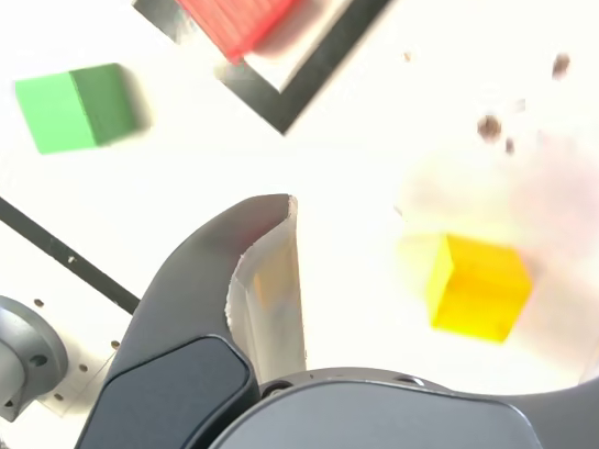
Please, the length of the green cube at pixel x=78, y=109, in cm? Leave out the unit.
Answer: 5.5
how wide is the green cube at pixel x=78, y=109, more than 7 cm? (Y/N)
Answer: N
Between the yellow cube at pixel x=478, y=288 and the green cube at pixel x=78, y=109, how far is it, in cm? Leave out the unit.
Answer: 22.2
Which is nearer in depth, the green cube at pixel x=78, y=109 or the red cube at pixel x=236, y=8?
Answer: red cube
